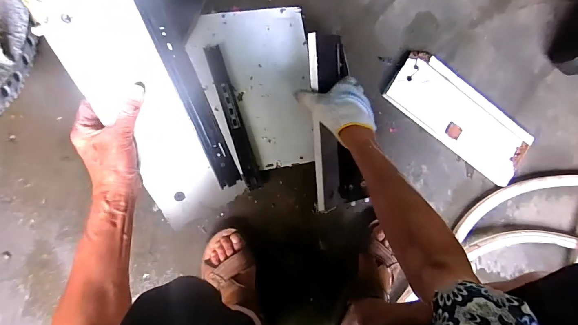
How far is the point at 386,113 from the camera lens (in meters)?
0.75

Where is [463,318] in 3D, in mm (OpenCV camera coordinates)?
(172, 153, 306)

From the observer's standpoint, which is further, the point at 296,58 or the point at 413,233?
the point at 296,58

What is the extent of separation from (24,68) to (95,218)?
38.6 cm

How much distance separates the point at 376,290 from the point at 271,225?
0.27 metres

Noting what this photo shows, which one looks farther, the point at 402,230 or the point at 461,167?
the point at 461,167

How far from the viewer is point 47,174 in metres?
0.65

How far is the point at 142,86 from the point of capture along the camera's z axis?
16.24 inches

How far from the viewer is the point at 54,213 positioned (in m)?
0.66

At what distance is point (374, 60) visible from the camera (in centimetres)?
75.0

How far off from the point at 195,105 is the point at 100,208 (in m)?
0.17

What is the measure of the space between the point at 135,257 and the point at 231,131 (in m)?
0.33

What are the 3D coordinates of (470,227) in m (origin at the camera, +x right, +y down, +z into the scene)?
(0.443, 0.158, 0.759)

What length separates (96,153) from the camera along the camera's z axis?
15.62 inches

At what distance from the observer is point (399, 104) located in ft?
2.45

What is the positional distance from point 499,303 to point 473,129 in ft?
1.80

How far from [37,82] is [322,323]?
2.558 ft

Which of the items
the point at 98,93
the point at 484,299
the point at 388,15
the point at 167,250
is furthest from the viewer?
the point at 388,15

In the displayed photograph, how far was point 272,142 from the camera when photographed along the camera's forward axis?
0.71m

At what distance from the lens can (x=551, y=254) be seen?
811 mm

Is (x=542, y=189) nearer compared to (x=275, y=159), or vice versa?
(x=275, y=159)

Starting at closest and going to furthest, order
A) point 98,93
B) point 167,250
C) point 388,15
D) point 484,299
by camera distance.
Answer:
point 484,299 < point 98,93 < point 167,250 < point 388,15

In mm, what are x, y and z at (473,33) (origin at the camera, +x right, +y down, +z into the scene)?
(473, -331, 790)
